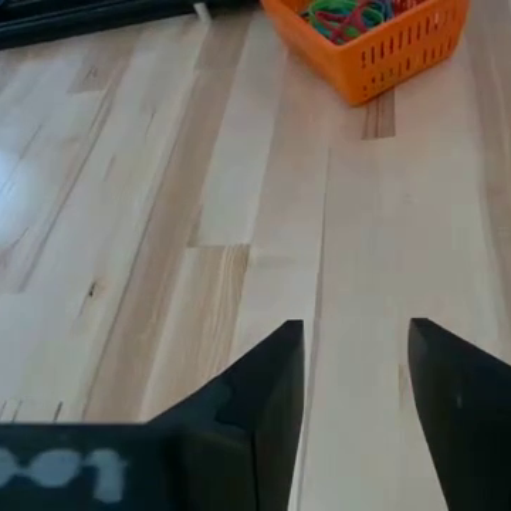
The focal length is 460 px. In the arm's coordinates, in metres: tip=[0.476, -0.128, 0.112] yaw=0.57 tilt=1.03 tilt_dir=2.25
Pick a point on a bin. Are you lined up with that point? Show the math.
Bin: pixel (368, 41)
Spot straight below the gripper: (391, 464)
Gap right in the picture ~ 0.014 m (measured parallel to the ground, though from here the point appears left of the landing spot)
Gap up in the picture ~ 0.225 m
Picture right, in the arm's axes = (cos(yaw), sin(yaw)) = (cos(0.57), sin(0.57)) = (0.842, 0.540)
Picture up, in the arm's axes = (-sin(yaw), cos(yaw)) = (-0.540, 0.842)
Move = gap right * picture right + gap up * picture up = 0.014 * (0.842, 0.540) + 0.225 * (-0.540, 0.842) = (-0.110, 0.197) m
New position = tip + move = (0.476, -0.128) + (-0.110, 0.197) = (0.366, 0.069) m
Distance to move = sqrt((-0.110)**2 + 0.197**2) = 0.226 m
Lined up (within 0.02 m)? 0.226 >= 0.02, so no
